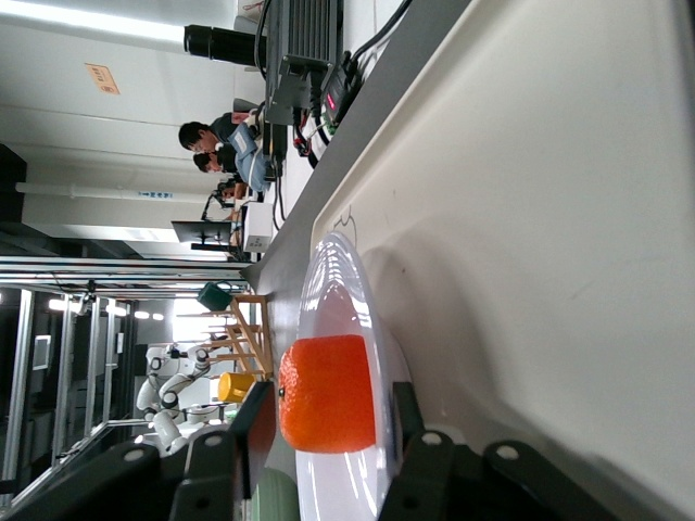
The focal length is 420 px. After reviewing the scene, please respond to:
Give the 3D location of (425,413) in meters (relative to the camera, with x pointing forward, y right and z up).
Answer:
(0.194, 0.034, -0.070)

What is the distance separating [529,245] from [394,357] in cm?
9.5

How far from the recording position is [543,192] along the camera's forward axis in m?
0.13

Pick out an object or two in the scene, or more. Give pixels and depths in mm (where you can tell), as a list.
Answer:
- plate (338, 294)
- orange (327, 394): 208 mm

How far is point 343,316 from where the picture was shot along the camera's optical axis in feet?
0.90

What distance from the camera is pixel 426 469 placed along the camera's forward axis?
101 mm

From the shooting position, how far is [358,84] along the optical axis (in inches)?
14.43

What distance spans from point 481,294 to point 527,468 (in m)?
0.07

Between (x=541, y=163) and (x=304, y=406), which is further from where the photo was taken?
(x=304, y=406)

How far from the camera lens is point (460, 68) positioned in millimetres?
176

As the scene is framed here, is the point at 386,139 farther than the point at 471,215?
Yes

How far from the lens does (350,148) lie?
359mm

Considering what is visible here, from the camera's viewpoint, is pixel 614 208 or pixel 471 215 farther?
pixel 471 215

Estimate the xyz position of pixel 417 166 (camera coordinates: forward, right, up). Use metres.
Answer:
(0.216, 0.034, 0.049)

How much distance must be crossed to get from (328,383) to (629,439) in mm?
139

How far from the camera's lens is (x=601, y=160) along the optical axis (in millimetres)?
106

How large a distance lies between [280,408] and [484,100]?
17.7 centimetres

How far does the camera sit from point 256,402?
0.467ft
